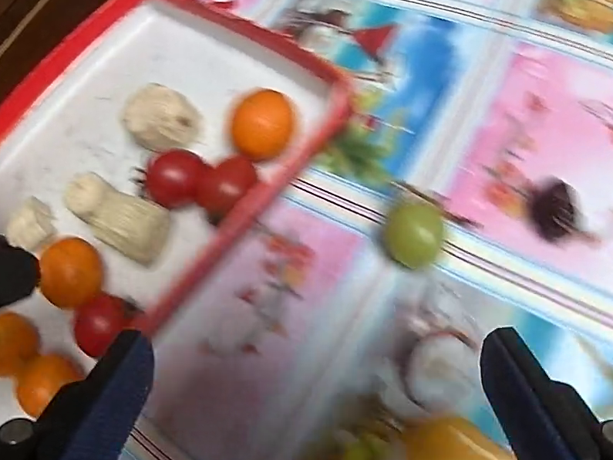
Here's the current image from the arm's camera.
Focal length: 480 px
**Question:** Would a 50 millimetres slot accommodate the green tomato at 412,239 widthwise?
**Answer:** yes

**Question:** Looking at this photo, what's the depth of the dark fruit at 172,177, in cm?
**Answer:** 21.4 centimetres or so.

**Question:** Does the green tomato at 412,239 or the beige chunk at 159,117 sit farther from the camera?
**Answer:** The beige chunk is the farther one.

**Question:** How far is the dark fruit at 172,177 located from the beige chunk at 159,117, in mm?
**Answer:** 37 millimetres

